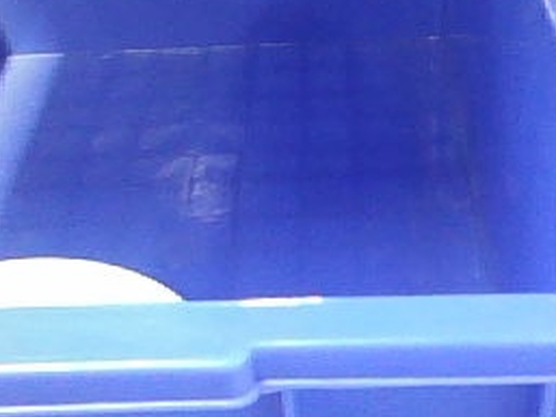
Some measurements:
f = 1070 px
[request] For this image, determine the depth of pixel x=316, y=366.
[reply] 257 mm
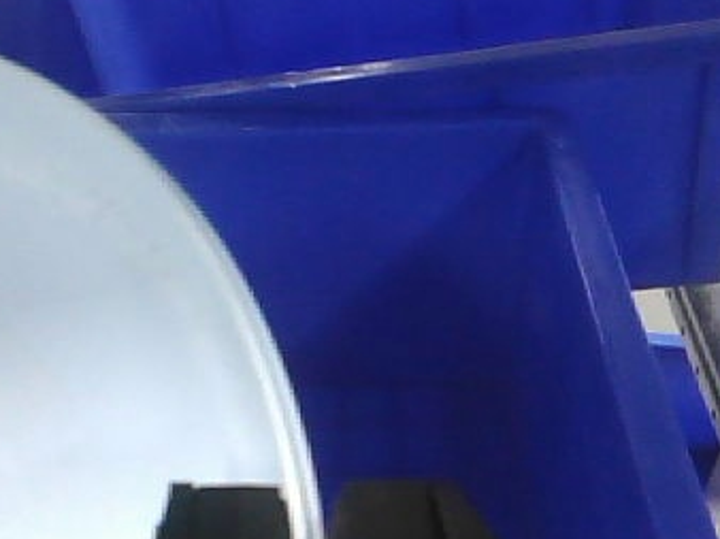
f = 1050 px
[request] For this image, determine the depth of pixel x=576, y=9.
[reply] 812 mm
